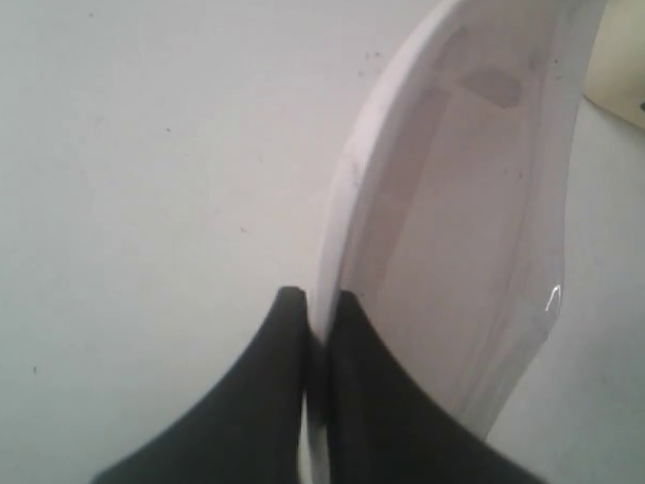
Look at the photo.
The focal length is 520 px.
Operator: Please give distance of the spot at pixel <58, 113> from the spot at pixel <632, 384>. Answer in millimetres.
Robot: Roughly 421 mm
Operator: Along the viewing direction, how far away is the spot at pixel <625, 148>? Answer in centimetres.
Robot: Roughly 42.0 cm
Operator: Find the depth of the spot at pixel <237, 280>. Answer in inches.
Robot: Roughly 12.6 in
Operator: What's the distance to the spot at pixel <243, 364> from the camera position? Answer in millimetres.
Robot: Roughly 94 mm
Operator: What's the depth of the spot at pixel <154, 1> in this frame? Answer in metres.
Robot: Roughly 0.343 m
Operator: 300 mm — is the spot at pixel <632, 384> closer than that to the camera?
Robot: No
